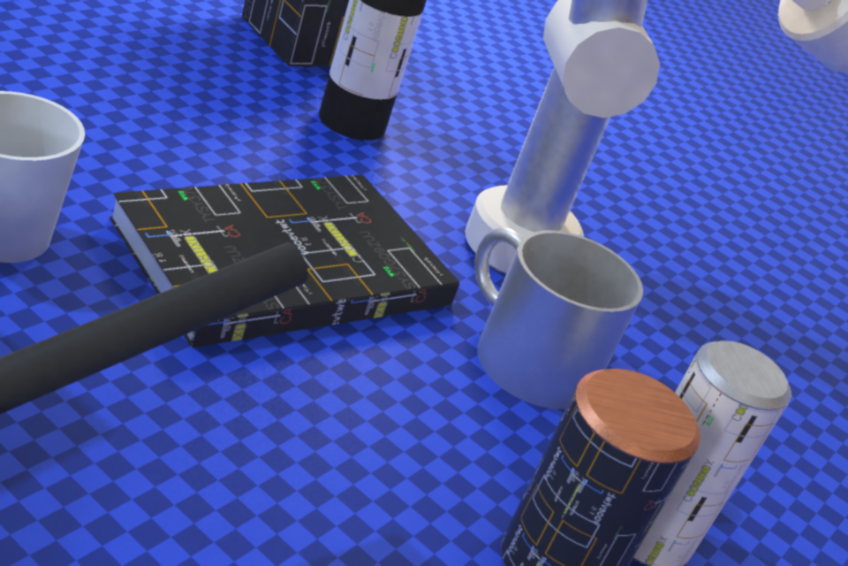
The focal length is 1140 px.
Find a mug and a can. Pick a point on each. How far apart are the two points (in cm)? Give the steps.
Mug: pixel (546, 325), depth ≈ 71.2 cm
Can: pixel (730, 439), depth ≈ 59.3 cm
Offset across the image ≈ 10.0 cm
Depth offset = 71.2 - 59.3 = 11.9 cm
Straight-line distance = √(offset across the image² + depth offset²) = √(10.0² + 11.9²) = 15.5 cm
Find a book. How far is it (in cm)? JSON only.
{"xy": [307, 214], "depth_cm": 81.0}
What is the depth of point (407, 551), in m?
0.610
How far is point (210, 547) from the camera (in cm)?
57.3
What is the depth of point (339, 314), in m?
0.747
